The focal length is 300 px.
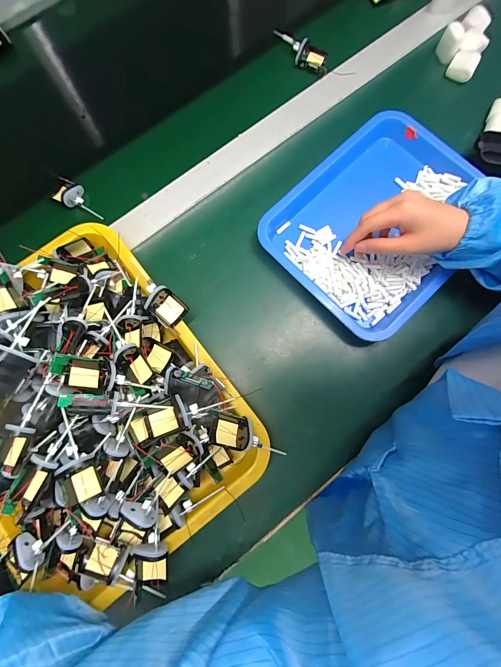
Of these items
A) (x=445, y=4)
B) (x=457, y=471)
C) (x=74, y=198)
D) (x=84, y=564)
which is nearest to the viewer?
(x=457, y=471)

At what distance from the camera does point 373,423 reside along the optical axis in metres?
0.37

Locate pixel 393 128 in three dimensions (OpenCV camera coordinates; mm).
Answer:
(205, -295, 423)

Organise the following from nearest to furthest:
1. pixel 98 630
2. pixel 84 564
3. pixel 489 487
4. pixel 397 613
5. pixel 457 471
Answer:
pixel 397 613 → pixel 489 487 → pixel 457 471 → pixel 98 630 → pixel 84 564

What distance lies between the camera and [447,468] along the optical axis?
19.6 centimetres

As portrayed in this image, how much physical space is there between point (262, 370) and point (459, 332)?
254mm

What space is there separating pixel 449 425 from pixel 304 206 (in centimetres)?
31.9

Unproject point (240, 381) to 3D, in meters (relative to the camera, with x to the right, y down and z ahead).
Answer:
(-0.014, 0.064, 0.387)

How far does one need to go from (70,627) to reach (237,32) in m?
1.26

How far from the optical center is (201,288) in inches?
16.17

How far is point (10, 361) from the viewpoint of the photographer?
28.1 cm

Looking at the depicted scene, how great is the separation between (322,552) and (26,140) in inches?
30.98

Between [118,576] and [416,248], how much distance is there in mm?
473

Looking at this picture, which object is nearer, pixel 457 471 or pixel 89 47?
pixel 457 471

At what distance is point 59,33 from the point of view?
54.0 cm

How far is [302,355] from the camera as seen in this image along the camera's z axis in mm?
404

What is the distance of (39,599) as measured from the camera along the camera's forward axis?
0.27m

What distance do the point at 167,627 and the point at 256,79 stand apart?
27.12 inches

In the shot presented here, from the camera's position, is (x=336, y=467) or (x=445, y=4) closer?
(x=336, y=467)

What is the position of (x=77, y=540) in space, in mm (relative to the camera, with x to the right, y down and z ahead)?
(-178, 213, 304)

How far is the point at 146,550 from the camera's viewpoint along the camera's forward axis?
0.30 m

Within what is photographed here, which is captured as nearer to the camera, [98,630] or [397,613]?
[397,613]

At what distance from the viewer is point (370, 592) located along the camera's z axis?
0.521ft
